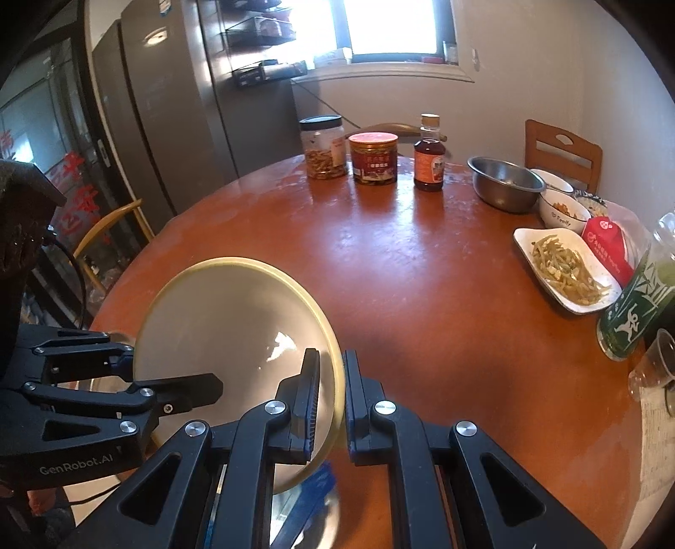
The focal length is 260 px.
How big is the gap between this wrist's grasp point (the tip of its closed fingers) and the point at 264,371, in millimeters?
42

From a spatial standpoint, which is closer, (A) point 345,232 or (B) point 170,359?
(B) point 170,359

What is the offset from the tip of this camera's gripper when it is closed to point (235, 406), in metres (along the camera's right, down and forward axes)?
(-0.059, 0.034, 0.008)

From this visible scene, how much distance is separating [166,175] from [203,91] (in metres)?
0.506

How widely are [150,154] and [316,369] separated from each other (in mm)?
1386

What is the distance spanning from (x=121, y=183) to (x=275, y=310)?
72.25 inches

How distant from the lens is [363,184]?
50.6cm

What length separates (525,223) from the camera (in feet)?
1.192

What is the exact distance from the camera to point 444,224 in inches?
14.92

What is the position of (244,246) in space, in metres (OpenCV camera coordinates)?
(-0.141, -0.067, 0.397)

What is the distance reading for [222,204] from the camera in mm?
535

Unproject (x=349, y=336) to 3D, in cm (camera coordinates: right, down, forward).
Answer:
(1.7, 4.8, 25.9)

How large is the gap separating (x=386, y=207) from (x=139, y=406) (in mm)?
435

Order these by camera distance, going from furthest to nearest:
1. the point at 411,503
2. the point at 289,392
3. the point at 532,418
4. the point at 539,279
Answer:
the point at 539,279
the point at 532,418
the point at 289,392
the point at 411,503

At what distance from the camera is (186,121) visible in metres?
0.730

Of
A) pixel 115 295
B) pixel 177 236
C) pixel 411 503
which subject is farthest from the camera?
pixel 177 236

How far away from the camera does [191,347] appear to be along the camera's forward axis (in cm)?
13.1

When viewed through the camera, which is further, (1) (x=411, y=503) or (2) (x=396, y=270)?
(2) (x=396, y=270)

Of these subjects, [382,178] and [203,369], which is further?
[382,178]

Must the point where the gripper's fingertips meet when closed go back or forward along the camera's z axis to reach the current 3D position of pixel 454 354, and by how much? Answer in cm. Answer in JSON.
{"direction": "forward", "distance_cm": 9.7}

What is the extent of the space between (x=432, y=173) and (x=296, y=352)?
1.443ft

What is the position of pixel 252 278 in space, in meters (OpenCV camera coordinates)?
(-0.040, -0.005, 0.126)

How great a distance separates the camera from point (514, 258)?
0.307 meters

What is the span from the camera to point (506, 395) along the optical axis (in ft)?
0.608

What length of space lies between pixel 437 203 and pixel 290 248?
27.4 cm

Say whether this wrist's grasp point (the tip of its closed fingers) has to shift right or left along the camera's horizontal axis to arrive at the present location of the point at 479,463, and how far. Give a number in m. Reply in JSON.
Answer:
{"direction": "right", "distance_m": 0.036}

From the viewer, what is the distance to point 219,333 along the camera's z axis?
13.7 centimetres
